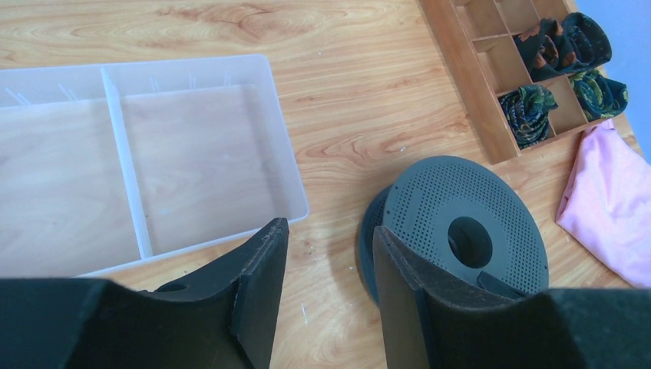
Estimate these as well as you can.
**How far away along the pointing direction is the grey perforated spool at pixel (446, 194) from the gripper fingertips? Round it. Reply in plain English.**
The remaining forward travel before the fingers are even with the grey perforated spool at pixel (446, 194) is 6 in.

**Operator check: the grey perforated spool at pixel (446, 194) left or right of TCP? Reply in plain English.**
To reach the grey perforated spool at pixel (446, 194), the hand has to go right.

